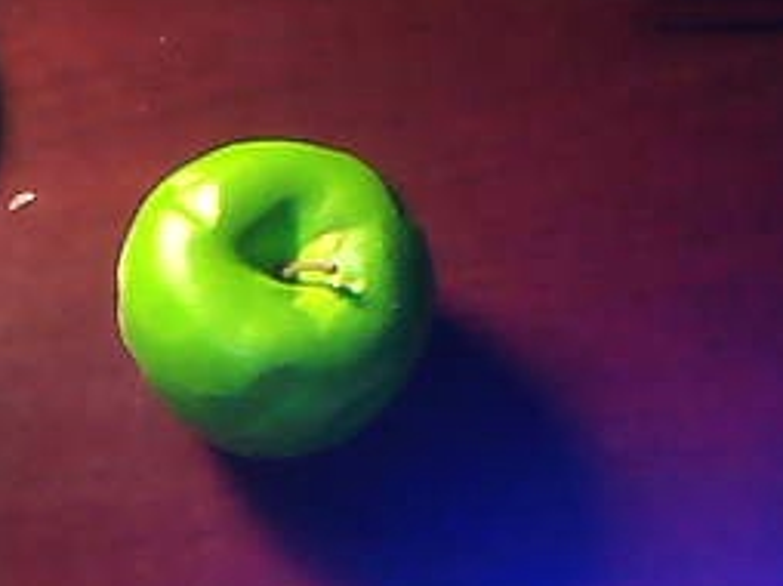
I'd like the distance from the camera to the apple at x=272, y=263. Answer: 0.35 m.
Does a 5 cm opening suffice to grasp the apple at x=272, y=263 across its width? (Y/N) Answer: N.
